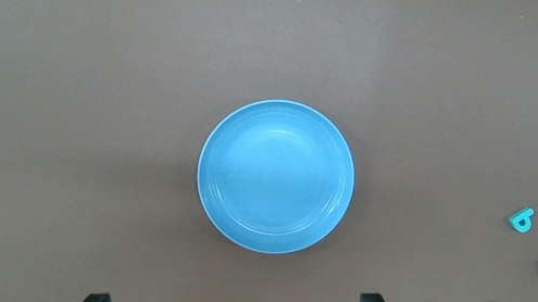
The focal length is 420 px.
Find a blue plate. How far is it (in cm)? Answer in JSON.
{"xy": [275, 178], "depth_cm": 54.9}
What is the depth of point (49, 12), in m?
0.53
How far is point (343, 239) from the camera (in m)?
0.57
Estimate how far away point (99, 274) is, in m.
0.57
